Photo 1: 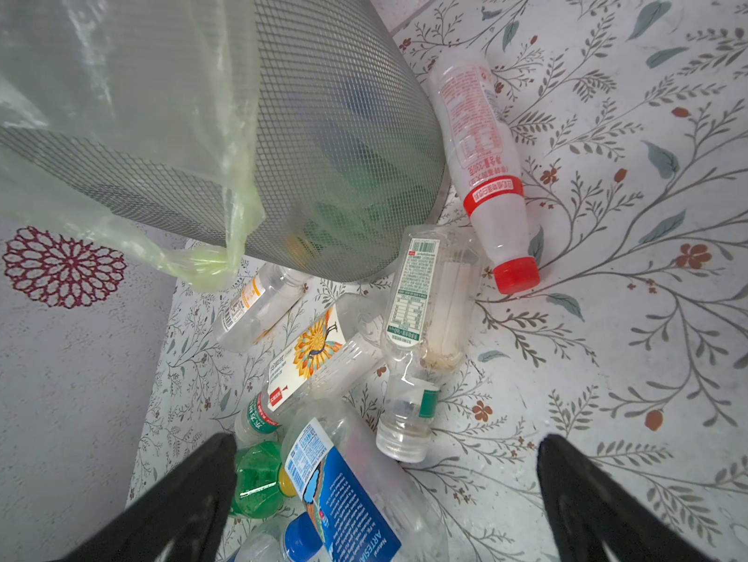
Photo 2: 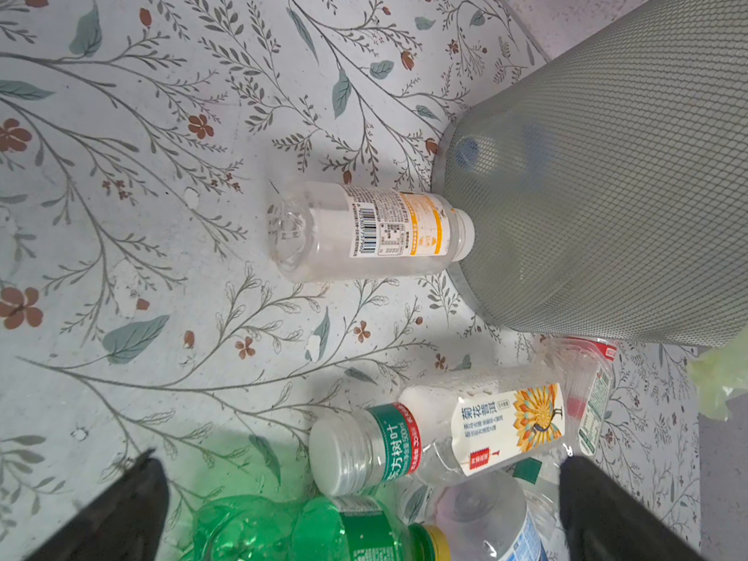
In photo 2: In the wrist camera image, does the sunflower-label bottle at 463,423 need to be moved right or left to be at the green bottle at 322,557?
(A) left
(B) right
(A)
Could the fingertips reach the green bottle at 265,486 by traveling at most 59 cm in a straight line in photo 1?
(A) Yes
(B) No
(A)
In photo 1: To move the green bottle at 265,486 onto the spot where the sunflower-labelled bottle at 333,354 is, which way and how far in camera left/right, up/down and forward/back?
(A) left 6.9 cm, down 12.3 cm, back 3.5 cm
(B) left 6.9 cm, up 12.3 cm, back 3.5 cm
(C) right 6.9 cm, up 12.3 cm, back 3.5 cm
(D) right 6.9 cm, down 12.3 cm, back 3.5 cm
(C)
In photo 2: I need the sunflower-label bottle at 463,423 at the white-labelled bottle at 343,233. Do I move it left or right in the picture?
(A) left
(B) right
(A)
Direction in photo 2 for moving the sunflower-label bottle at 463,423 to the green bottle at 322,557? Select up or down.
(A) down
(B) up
(A)
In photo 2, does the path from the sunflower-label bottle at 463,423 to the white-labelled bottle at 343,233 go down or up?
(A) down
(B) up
(B)
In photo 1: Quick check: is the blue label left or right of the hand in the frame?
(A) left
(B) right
(A)
